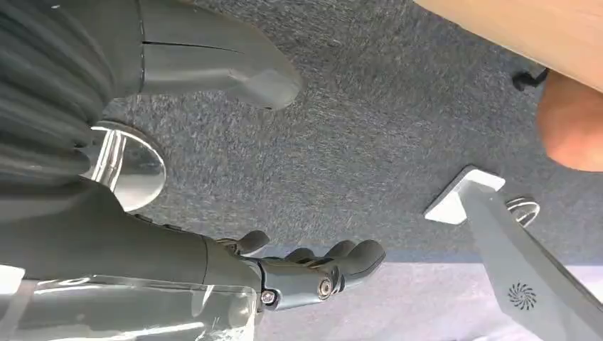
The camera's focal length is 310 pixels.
camera range to the spot at pixel (306, 52): 0.9 m
depth of the spot at pixel (390, 221): 1.5 m
the spot at pixel (433, 272) depth value: 2.0 m
